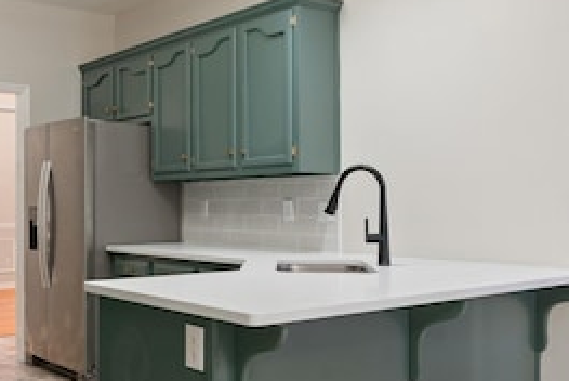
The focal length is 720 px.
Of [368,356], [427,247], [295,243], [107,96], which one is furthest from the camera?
[107,96]

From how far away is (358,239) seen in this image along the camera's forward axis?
12.8ft

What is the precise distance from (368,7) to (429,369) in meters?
2.00

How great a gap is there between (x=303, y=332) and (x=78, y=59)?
13.4 ft

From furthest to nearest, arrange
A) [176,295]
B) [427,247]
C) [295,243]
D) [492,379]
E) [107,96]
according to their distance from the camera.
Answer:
[107,96] → [295,243] → [427,247] → [492,379] → [176,295]

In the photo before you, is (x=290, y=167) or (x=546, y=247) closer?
(x=546, y=247)

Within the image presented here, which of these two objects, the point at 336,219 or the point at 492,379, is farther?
the point at 336,219

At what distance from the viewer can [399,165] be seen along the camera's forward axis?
12.2 feet

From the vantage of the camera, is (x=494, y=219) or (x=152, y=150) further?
(x=152, y=150)

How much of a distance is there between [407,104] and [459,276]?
4.01 ft

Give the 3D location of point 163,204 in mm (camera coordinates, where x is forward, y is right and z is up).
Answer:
(4909, -837, -97)

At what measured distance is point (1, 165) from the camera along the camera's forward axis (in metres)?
9.06

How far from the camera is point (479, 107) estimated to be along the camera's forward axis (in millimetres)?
3414

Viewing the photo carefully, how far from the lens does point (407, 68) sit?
3.70 meters

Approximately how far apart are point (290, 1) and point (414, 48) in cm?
67

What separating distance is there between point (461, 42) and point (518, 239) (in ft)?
3.02

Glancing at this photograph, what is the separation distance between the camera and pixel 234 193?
15.4 feet

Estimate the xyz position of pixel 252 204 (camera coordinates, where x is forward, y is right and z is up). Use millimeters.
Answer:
(4591, -217, -90)

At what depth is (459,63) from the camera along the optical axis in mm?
3493

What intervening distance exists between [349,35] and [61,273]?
232 cm

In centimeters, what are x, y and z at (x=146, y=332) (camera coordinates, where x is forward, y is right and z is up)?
(214, -42, -43)

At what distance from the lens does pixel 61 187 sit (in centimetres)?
457

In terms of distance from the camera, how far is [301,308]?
5.94 ft
